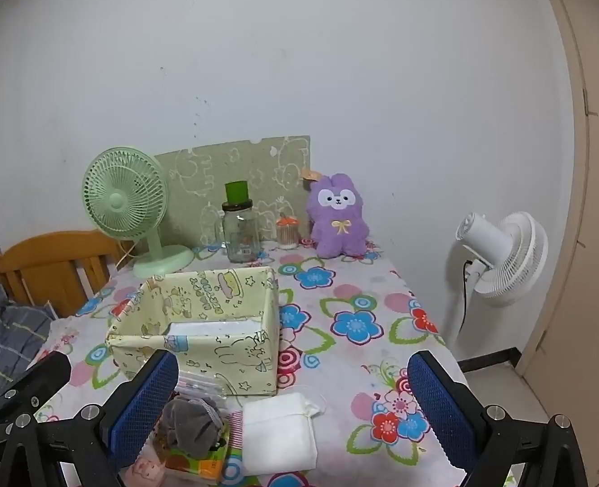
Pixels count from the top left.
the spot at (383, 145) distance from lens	71.0 cm
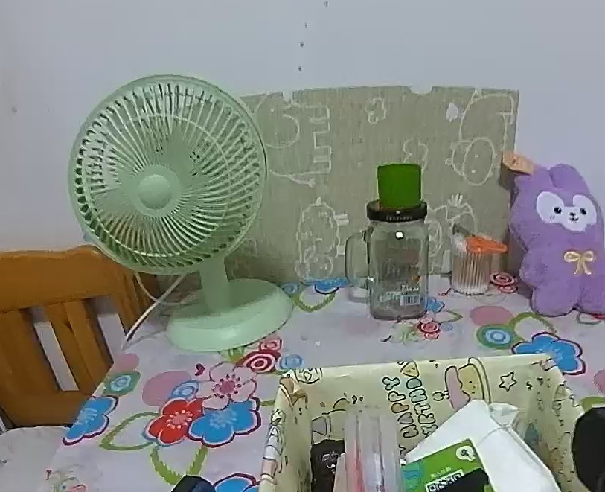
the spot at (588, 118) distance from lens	57.9 cm
